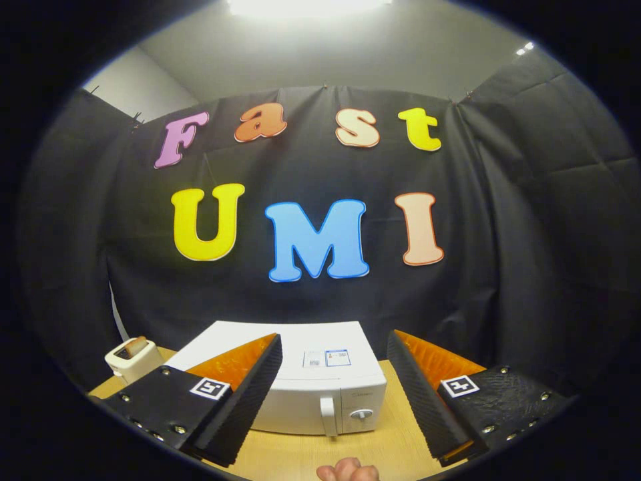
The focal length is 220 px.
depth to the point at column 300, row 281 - 69.5 cm
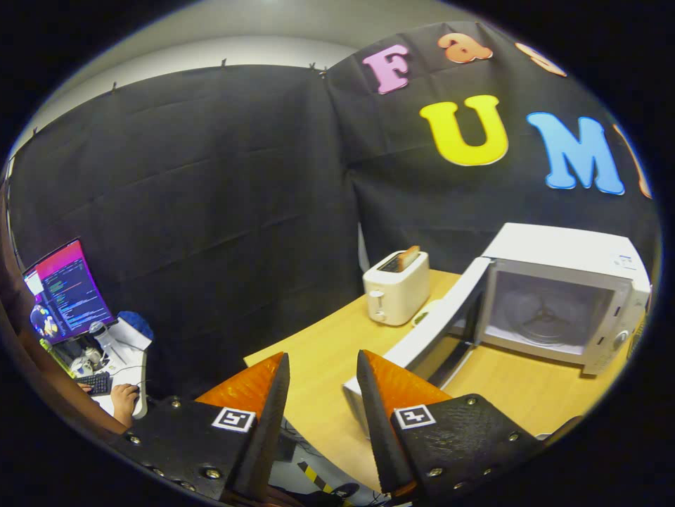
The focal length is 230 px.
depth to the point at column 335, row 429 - 30.0 cm
